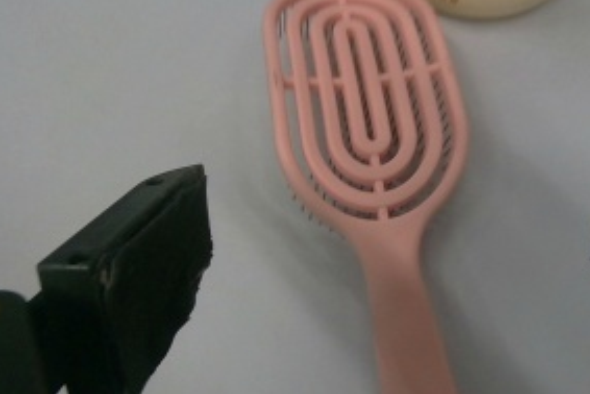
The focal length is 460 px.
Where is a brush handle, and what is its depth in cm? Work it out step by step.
Location: (420, 392)
Edge pixels: (375, 338), (437, 329)
Apparent size = √((437 − 375)² + (338 − 329)²) = 63 px
Real size ≈ 2.0 cm
Distance from the camera = focal length × real size ÷ apparent size = 460 × 2.0 ÷ 63 = 14.6 cm
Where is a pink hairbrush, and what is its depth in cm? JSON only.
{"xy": [370, 117], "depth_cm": 17.3}
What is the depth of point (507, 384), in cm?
16.4
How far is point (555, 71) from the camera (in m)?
0.211
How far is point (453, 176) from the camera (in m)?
0.169
